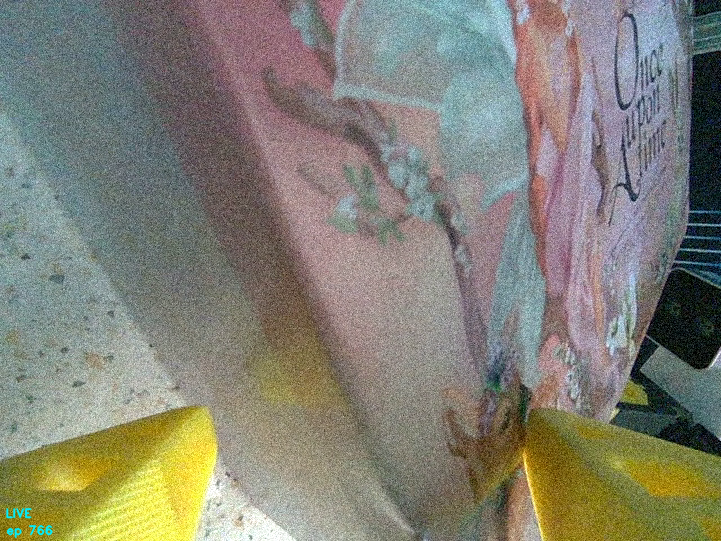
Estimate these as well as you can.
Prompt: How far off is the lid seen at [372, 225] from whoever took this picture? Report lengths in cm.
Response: around 5.5 cm

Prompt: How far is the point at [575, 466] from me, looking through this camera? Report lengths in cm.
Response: around 7.1 cm

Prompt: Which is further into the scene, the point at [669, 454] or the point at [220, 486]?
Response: the point at [220, 486]

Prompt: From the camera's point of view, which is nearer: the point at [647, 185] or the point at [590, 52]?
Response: the point at [590, 52]

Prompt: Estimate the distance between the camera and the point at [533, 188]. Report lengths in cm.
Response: around 8.5 cm

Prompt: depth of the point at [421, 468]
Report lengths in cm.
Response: around 6.5 cm

